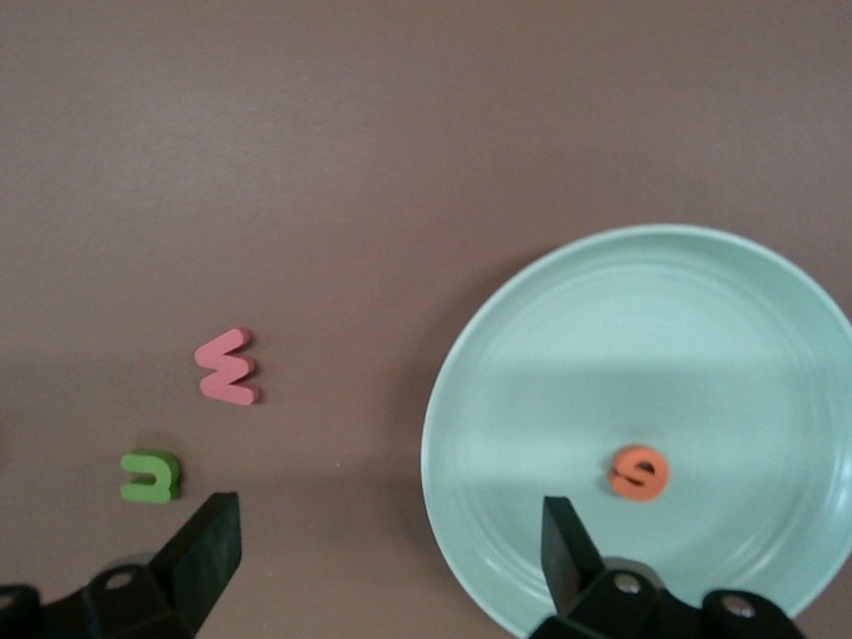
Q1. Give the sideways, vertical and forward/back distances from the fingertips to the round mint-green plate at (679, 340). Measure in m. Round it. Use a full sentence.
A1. The arm brings its fingertips to the round mint-green plate by translating the gripper 0.13 meters right, 0.04 meters up and 0.08 meters forward.

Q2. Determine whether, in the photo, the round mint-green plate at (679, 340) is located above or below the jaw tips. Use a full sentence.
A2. In the photo, the round mint-green plate at (679, 340) is above the jaw tips.

